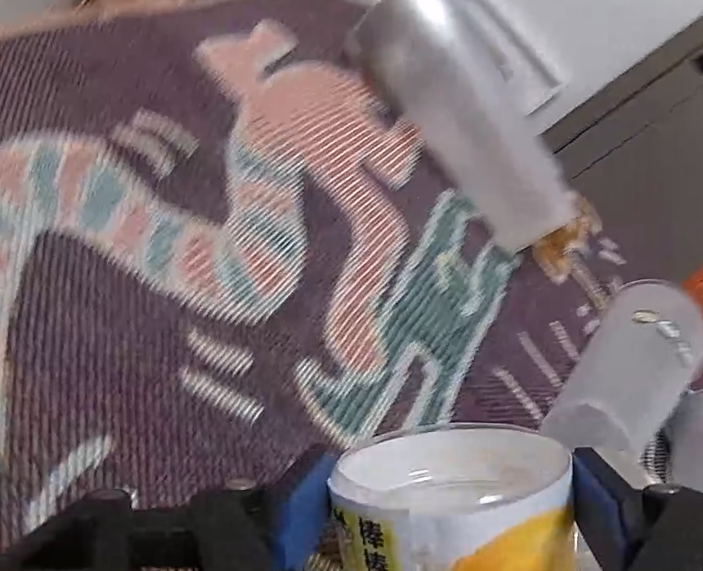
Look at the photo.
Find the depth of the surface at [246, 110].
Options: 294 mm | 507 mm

294 mm

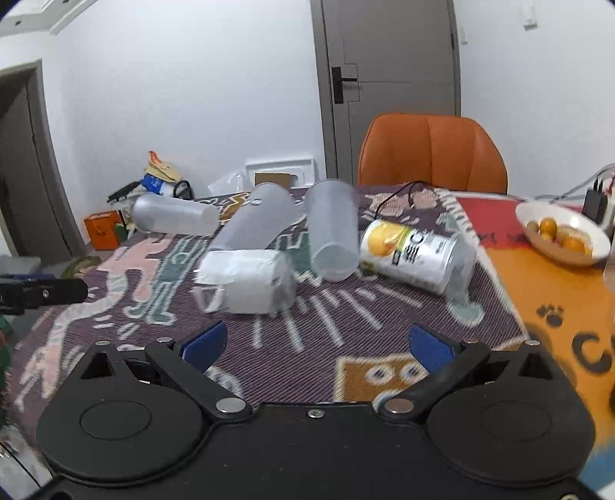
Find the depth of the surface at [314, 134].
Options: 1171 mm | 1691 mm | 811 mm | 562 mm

1691 mm

